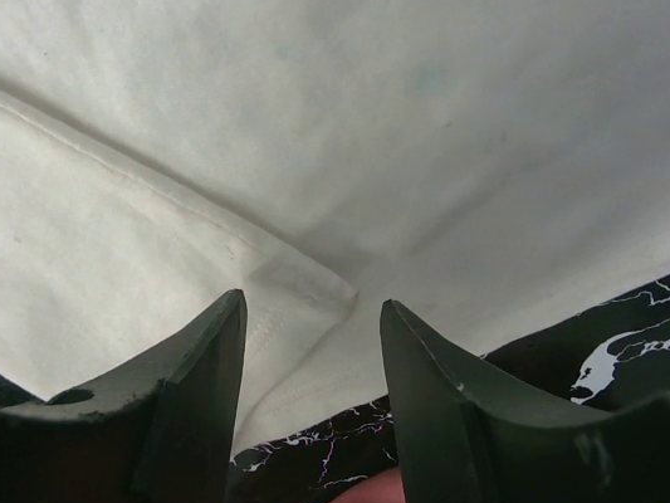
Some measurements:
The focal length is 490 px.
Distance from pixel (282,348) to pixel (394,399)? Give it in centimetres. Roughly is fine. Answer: about 7 cm
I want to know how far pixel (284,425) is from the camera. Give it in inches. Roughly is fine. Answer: about 8 in
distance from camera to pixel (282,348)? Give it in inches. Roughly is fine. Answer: about 7 in
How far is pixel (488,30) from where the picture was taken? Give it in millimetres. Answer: about 122 mm
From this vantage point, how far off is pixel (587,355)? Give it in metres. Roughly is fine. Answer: about 0.19 m
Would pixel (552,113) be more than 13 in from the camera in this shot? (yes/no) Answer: no
